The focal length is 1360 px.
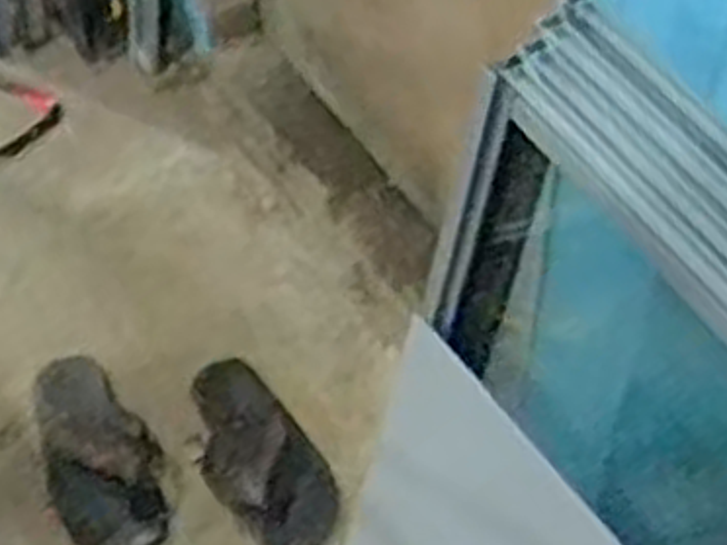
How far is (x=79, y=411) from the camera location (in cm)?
163.5

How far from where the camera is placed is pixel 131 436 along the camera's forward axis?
162.1 cm

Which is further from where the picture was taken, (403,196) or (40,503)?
(403,196)

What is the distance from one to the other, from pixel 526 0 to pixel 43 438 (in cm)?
76.5

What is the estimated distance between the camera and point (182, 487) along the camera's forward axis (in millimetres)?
1602

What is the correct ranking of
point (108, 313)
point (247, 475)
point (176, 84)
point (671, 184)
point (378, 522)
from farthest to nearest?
1. point (176, 84)
2. point (108, 313)
3. point (247, 475)
4. point (378, 522)
5. point (671, 184)

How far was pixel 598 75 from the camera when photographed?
0.83 m

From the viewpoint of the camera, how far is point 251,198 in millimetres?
1865

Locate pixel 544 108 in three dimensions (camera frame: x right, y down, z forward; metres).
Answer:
(0.110, -0.100, 0.820)

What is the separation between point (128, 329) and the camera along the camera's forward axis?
1794mm

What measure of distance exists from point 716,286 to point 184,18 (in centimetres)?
131.3

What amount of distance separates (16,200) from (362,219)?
47.7cm

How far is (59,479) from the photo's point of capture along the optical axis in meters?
1.61

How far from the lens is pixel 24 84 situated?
6.847 ft

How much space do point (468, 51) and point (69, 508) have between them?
697mm

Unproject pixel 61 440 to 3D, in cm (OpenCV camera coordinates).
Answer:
(-35.3, 19.7, 162.6)

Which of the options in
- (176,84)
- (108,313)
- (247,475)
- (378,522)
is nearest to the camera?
(378,522)

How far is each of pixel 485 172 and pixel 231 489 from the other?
0.81m

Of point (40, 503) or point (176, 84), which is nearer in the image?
point (40, 503)

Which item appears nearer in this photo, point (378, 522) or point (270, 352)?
point (378, 522)

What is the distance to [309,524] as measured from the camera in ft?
5.18

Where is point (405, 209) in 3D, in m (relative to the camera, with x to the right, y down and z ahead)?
(0.058, -0.087, 1.879)
